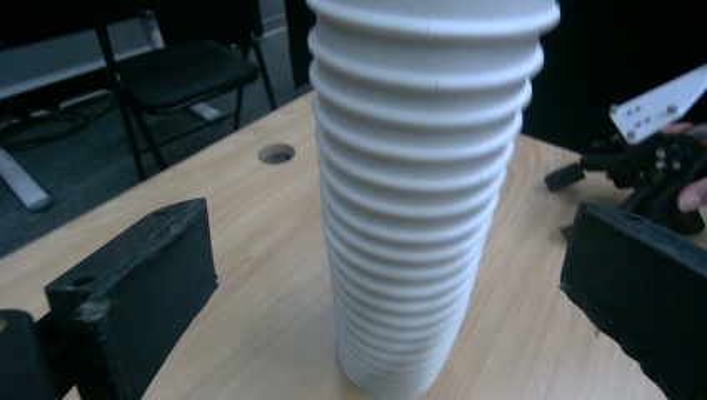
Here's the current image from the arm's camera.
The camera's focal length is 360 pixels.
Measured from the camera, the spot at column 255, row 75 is 1137 mm away.
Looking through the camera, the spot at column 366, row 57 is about 113 mm away.
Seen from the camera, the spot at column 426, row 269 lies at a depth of 164 mm.
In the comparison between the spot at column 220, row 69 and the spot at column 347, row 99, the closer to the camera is the spot at column 347, row 99.
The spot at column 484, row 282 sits 340 mm from the camera.
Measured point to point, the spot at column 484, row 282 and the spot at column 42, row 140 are 2025 mm apart.
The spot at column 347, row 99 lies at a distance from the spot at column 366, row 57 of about 16 mm.
